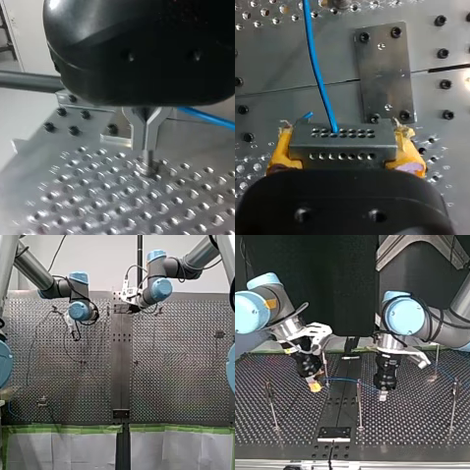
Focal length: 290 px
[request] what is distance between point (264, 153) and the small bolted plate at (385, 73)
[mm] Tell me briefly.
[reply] Estimated: 161 millimeters.
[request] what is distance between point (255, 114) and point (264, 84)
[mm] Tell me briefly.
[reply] Estimated: 36 millimeters.
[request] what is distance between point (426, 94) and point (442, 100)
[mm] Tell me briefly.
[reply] Estimated: 18 millimeters.
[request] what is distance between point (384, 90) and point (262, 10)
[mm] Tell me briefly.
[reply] Estimated: 159 millimeters.
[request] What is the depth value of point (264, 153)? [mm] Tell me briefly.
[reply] Looks like 333 millimeters.
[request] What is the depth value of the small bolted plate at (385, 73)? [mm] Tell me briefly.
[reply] Its depth is about 317 millimeters.
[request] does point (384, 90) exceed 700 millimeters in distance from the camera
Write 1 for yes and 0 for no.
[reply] 0
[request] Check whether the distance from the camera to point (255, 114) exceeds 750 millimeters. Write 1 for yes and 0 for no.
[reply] 0
